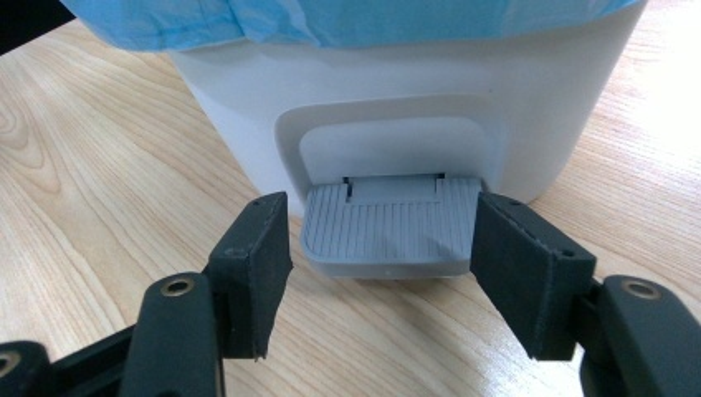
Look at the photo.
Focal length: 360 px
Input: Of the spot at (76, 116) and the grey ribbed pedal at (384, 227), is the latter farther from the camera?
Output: no
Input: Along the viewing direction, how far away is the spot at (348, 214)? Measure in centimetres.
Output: 13.7
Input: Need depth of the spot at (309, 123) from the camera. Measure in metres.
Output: 0.120
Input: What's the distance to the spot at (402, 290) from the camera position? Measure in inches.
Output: 5.8
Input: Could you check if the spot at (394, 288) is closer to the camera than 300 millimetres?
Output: yes
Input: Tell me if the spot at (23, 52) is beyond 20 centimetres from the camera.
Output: yes
